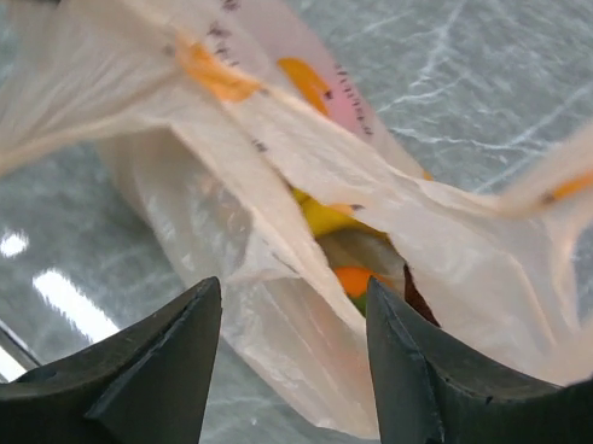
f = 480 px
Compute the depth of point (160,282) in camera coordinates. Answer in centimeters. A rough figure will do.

39 centimeters

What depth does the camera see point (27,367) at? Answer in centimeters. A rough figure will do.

37 centimeters

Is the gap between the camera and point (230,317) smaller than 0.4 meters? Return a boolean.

true

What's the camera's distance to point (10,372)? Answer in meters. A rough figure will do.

0.36 meters

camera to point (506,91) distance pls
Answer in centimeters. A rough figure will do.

45 centimeters

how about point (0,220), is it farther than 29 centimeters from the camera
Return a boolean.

true

